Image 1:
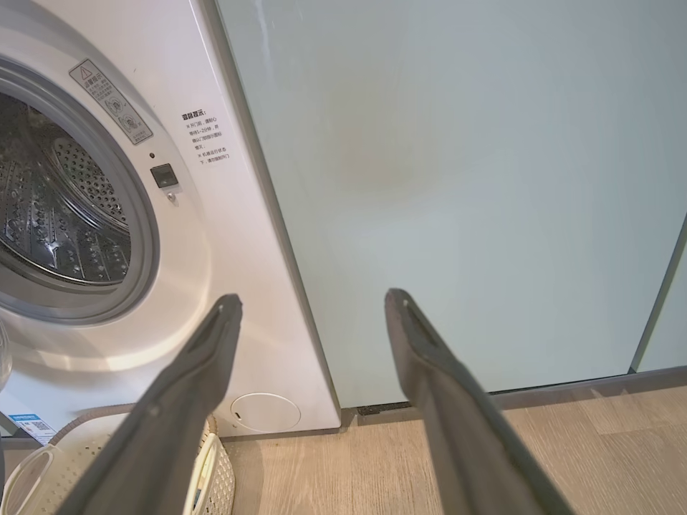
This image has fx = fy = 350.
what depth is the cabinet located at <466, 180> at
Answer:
333 millimetres.
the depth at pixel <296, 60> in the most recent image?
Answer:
I'd say 271 millimetres.
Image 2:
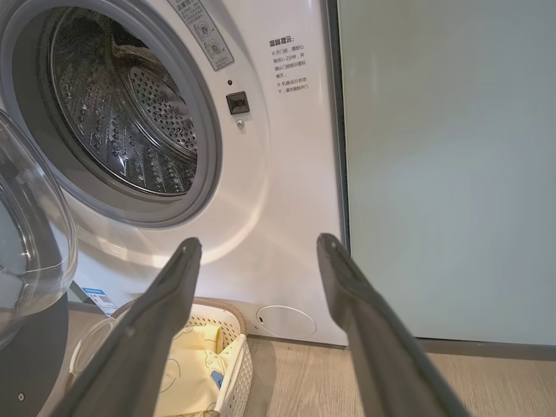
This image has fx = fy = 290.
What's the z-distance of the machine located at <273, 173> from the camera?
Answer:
Looks like 321 millimetres.
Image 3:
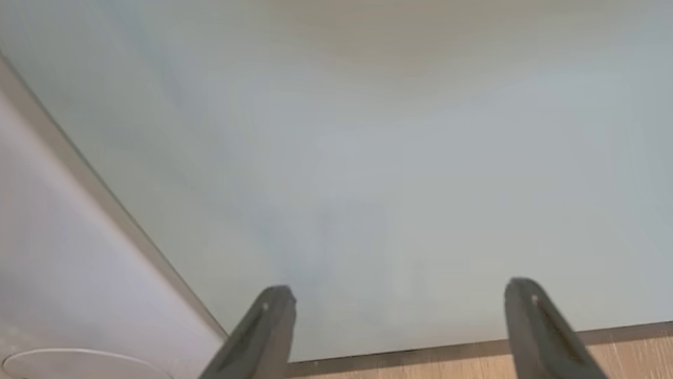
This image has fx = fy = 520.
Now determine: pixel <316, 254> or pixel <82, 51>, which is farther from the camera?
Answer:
I'd go with pixel <316, 254>.
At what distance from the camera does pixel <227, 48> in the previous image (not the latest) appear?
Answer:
264 millimetres from the camera.
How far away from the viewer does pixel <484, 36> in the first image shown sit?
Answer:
Around 269 millimetres.
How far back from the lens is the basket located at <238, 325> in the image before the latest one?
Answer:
About 489 millimetres from the camera.
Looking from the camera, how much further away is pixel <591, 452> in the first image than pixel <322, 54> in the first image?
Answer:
By about 241 millimetres.
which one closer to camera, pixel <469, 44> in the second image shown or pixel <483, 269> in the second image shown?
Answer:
That's pixel <469, 44> in the second image shown.
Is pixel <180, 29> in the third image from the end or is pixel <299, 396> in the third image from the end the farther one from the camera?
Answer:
Pixel <299, 396> in the third image from the end is further away.
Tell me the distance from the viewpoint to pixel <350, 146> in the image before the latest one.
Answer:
Pixel <350, 146> in the image before the latest one sits about 284 millimetres away.
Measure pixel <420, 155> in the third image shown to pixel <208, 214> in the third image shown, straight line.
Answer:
I get 90 millimetres.
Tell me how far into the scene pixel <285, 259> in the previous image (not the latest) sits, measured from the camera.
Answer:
Around 404 millimetres.
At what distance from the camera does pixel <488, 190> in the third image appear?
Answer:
Somewhere near 220 millimetres.
